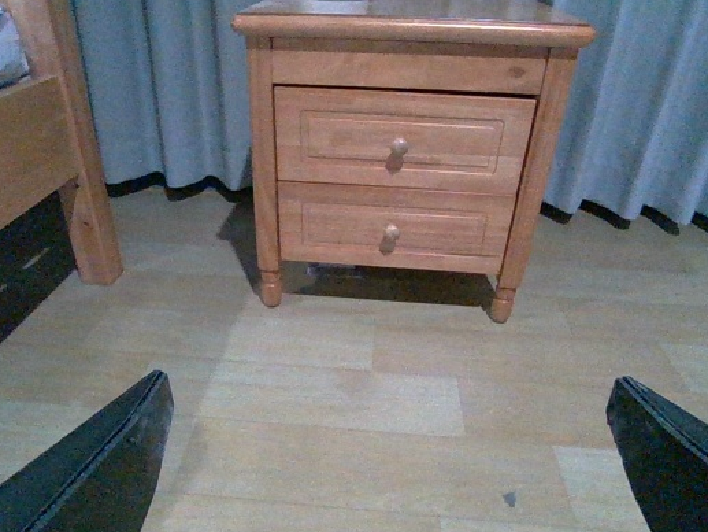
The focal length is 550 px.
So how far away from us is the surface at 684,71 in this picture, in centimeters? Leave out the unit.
113.0
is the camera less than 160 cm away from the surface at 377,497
Yes
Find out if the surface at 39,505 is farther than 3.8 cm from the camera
Yes
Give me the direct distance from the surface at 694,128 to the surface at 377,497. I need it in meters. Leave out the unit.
1.075
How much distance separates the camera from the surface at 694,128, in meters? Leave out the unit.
1.210
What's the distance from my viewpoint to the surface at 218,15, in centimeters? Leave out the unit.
107.1
